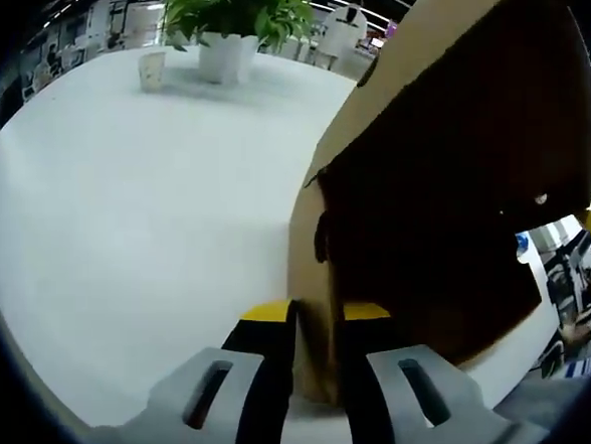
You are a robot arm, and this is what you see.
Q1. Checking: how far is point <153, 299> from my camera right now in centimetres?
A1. Estimated at 13.2 cm.

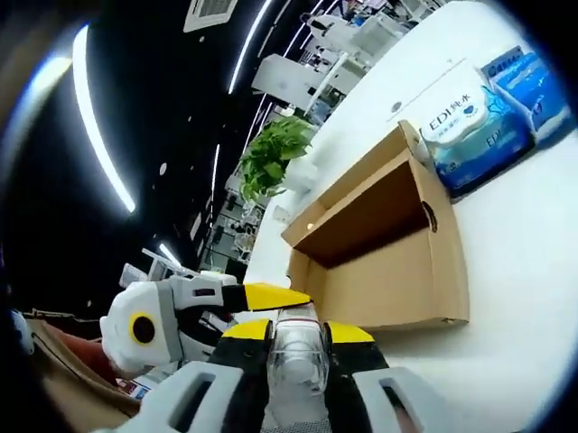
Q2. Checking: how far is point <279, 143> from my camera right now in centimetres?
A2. Estimated at 63.8 cm.

